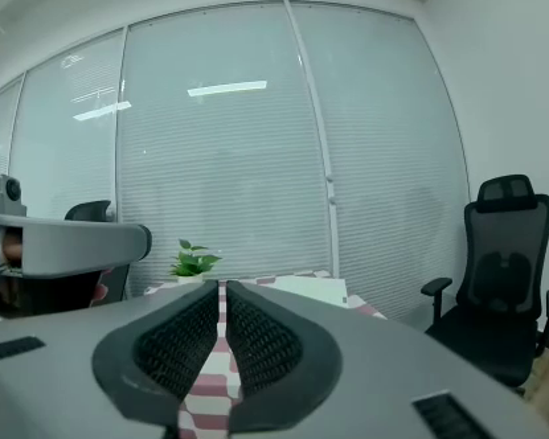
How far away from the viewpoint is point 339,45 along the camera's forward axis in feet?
3.153

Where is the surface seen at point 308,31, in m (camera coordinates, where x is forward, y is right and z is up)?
(0.925, 0.286, 1.121)

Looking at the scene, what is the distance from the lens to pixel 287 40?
0.909 m

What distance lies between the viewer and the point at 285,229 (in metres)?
1.000

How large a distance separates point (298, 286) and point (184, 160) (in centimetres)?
76.0

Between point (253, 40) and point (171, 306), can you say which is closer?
point (171, 306)

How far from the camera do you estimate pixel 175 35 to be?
78.6 cm

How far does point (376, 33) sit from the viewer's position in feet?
3.271

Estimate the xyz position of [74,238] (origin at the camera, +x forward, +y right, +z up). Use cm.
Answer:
(6.7, -9.3, -1.4)

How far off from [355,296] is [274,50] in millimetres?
1248

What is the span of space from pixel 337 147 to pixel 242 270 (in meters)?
0.782

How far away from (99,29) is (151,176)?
1.306 m

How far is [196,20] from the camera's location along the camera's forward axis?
0.797 meters

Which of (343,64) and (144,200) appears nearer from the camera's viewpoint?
(144,200)

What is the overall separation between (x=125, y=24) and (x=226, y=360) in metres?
1.843

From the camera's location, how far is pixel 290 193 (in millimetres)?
988

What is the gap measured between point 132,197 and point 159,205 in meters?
0.160

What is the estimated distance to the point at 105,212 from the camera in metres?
0.708

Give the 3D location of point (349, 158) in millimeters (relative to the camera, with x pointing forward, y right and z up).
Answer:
(1015, 400, 304)

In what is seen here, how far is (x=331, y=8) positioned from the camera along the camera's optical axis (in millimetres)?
936
